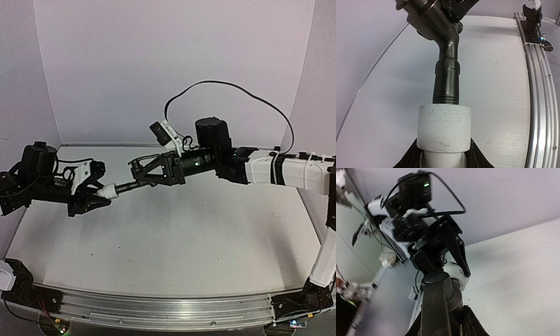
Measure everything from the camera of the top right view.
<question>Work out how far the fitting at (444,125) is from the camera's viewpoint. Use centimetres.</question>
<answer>Depth: 6.6 cm.</answer>
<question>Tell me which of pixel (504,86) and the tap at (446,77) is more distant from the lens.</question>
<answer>That would be pixel (504,86).</answer>
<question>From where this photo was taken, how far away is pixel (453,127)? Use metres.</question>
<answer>Around 0.066 m.</answer>
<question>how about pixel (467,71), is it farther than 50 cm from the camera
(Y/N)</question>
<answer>N</answer>
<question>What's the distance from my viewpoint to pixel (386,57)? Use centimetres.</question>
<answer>It's about 57.2 cm away.</answer>
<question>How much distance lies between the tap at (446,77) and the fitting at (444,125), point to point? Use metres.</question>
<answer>My estimate is 0.035 m.</answer>
